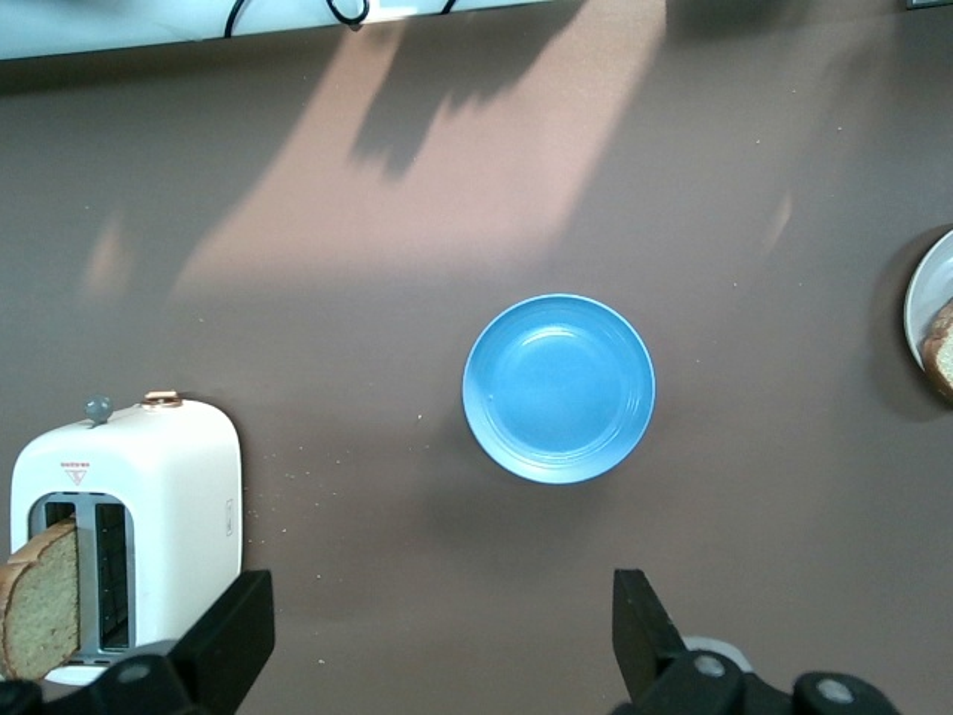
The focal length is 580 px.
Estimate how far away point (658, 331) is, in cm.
61.8
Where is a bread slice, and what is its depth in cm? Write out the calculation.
Location: (40, 574)
Opposite edges: (39, 534), (39, 678)
Size in pixels = 678 - 534 = 144 px
Actual size ≈ 10.9 cm
Depth = focal length × actual size / size in pixels = 580 × 10.9 / 144 = 43.9 cm
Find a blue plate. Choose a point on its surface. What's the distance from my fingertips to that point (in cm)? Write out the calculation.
Where the fingertips would meet: at (445, 581), depth ≈ 16.4 cm
Blue plate: at (557, 376), depth ≈ 61.6 cm
Forward = object depth - fingertip depth = 61.6 - 16.4 = 45.2 cm
Right of the fingertips ≈ 9.1 cm
Down from the fingertips ≈ -4.9 cm
Straight-line distance = √(forward² + right² + down²) = √(45.2² + 9.1² + (-4.9)²) = 46.4 cm
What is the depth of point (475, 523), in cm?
63.7
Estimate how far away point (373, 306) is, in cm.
62.0
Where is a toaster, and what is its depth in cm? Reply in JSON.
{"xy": [146, 477], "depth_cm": 47.3}
